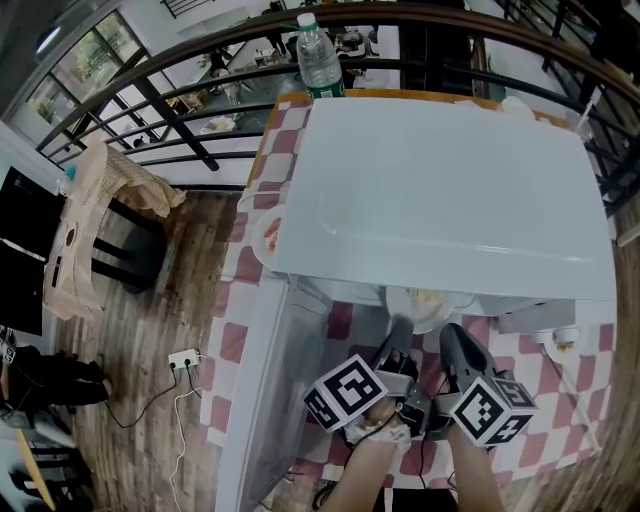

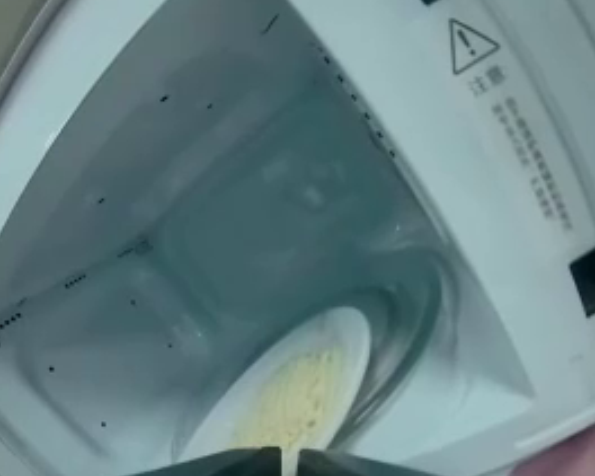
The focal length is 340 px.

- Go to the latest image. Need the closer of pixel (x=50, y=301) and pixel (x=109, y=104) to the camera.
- pixel (x=109, y=104)
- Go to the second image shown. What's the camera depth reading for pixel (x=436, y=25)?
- around 7.3 centimeters
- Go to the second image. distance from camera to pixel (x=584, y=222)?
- around 7.6 centimeters
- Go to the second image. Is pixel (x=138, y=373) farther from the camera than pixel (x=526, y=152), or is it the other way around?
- pixel (x=138, y=373)
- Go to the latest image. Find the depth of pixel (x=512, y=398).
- around 10.2 centimeters
